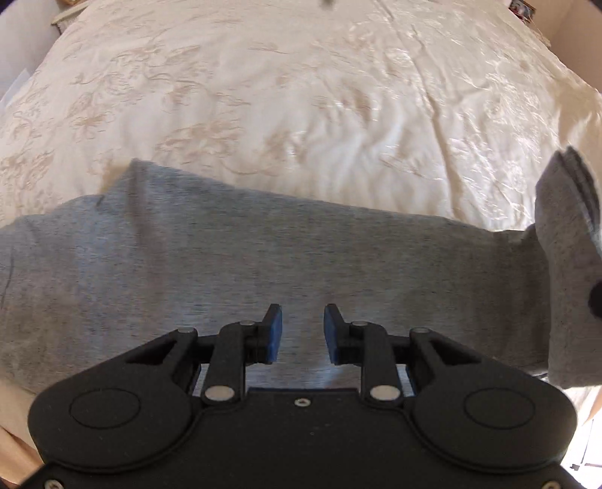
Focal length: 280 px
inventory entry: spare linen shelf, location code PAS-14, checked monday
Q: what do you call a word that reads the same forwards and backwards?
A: it's called a palindrome, like 'level'.
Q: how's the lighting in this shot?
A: it's bright and soft enough to see the fabric clearly.
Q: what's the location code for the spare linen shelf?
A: PAS-14
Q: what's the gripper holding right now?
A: nothing
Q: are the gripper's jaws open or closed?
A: open
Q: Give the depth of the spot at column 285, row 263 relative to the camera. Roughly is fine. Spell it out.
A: Twenty-three centimetres
